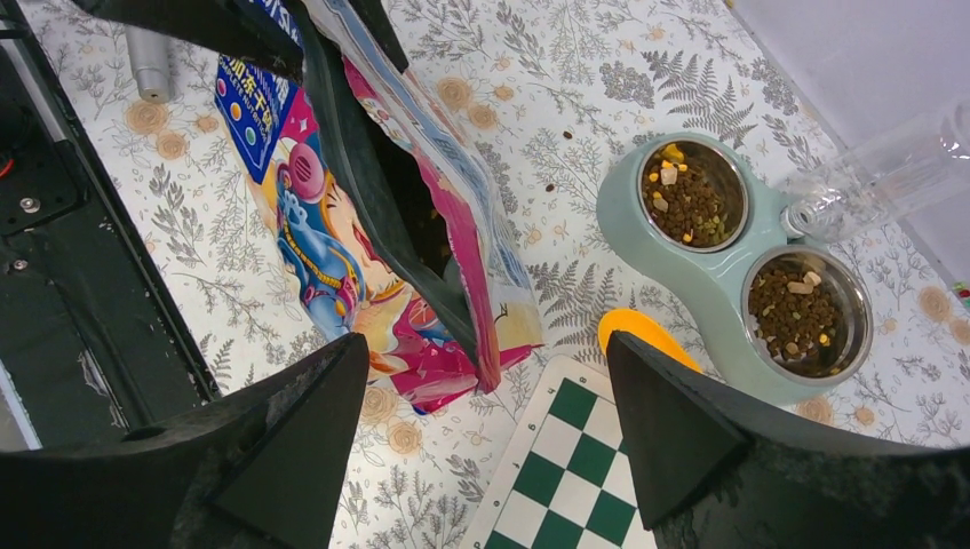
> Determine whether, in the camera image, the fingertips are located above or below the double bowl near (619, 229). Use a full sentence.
The fingertips appear below the double bowl near (619, 229) in the camera image.
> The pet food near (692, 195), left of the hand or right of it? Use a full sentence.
The pet food near (692, 195) lies to the gripper's right.
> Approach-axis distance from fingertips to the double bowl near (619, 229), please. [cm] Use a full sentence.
In the gripper's forward direction, the gap from the tips to the double bowl near (619, 229) measures 27.3 cm.
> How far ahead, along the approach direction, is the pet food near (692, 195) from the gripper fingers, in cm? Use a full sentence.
Along where the gripper points, the separation between its tips and the pet food near (692, 195) is 30.7 cm.
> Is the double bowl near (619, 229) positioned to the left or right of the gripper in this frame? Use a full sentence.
To reach the double bowl near (619, 229), the hand has to go right.
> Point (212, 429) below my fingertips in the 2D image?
Yes.
